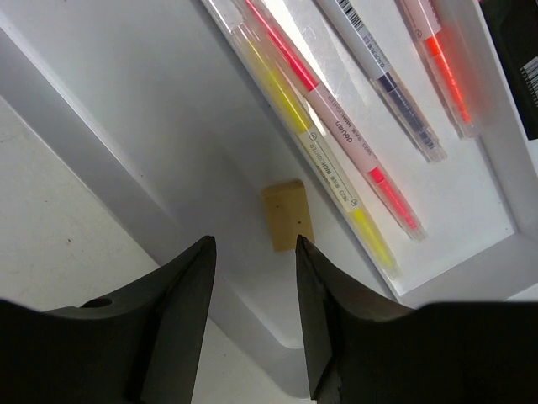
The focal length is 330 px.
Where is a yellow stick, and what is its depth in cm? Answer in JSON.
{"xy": [290, 105], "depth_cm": 14.9}
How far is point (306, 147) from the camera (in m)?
0.157
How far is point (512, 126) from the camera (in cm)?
14.0
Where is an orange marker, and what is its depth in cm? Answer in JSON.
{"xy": [440, 67], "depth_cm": 14.8}
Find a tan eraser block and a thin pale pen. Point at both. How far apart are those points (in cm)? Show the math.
Tan eraser block: pixel (287, 215), depth ≈ 16.5 cm
Thin pale pen: pixel (382, 80), depth ≈ 15.1 cm
Offset across the image ≈ 7.6 cm
Depth offset = 16.5 − 15.1 = 1.4 cm
Total distance = √(offset across the image² + depth offset²) = √(7.6² + 1.4²) = 7.7 cm
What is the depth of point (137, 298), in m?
0.079
